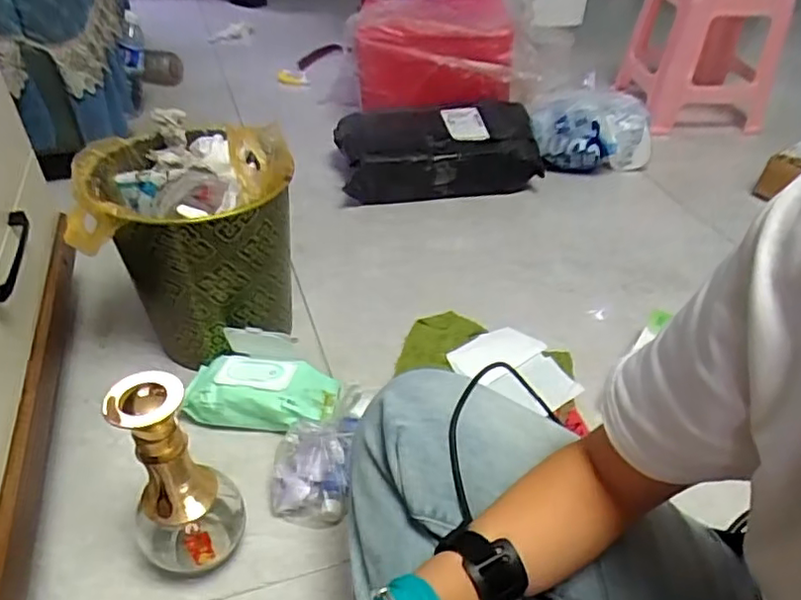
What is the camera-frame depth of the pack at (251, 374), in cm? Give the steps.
Edge pixels: (187, 387), (338, 400)
Physical size parallel to the image plane ≈ 19.3 cm
Apparent size = √((338 - 187)² + (400 - 387)²) = 152 px
Focal length ≈ 610 px
Depth = focal length × physical size / apparent size = 610 × 19.3 / 152 = 77.5 cm
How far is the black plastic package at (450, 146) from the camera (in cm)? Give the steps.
Edge pixels: (343, 160), (536, 143)
Physical size parallel to the image plane ≈ 39.6 cm
Apparent size = √((536 - 343)² + (160 - 143)²) = 194 px
Depth = focal length × physical size / apparent size = 610 × 39.6 / 194 = 124.5 cm
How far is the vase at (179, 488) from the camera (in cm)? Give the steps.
Edge pixels: (146, 371), (202, 575)
Physical size parallel to the image plane ≈ 19.9 cm
Apparent size = √((202 - 146)² + (575 - 371)²) = 212 px
Depth = focal length × physical size / apparent size = 610 × 19.9 / 212 = 57.3 cm
